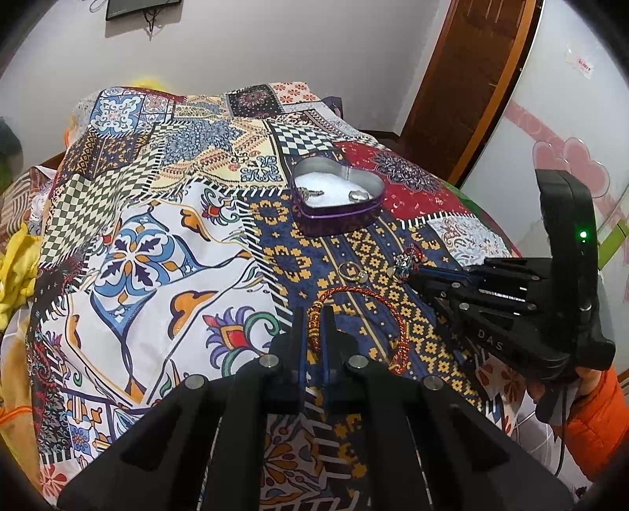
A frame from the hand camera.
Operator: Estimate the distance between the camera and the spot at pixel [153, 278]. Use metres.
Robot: 0.135
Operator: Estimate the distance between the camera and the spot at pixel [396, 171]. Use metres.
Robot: 0.326
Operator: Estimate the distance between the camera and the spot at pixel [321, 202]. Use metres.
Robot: 0.218
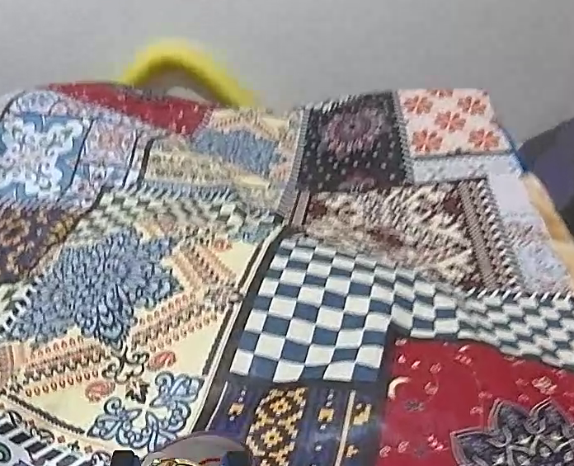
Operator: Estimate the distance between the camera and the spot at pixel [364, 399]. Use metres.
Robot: 0.247
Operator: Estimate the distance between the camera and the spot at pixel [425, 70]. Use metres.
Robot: 1.328
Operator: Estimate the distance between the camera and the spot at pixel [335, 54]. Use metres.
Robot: 1.322
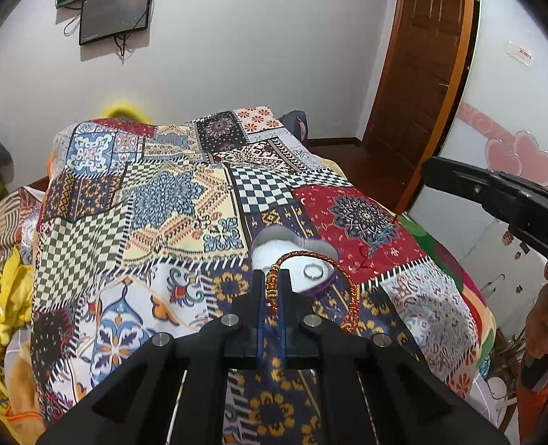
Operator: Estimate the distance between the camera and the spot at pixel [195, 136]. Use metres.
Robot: 0.653
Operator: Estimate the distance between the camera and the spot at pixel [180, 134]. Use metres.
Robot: 0.641
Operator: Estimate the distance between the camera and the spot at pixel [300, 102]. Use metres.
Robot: 1.532
